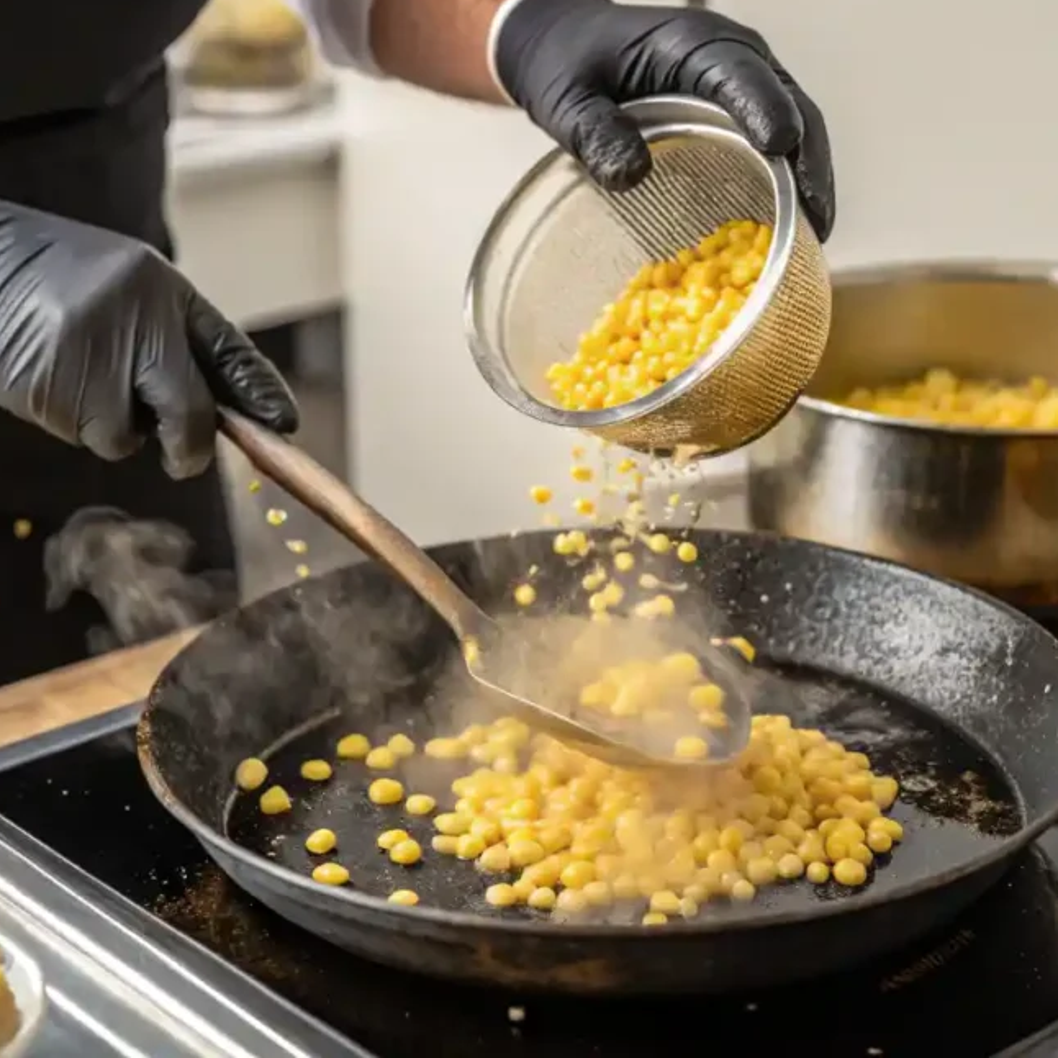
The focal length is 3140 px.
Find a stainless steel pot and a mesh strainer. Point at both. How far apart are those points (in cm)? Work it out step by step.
Stainless steel pot: pixel (1037, 477), depth ≈ 135.7 cm
Mesh strainer: pixel (611, 243), depth ≈ 135.5 cm
Gap across the image ≈ 20.9 cm
Depth gap = 135.7 − 135.5 = 0.2 cm
Straight-line distance = √(gap across the image² + depth gap²) = √(20.9² + 0.2²) = 20.9 cm
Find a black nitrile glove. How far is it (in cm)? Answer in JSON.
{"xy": [94, 341], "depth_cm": 122.0}
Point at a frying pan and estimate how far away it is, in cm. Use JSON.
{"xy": [821, 665], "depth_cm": 134.8}
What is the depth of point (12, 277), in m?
1.245
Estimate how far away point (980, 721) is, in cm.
127.7
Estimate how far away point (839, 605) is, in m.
1.350
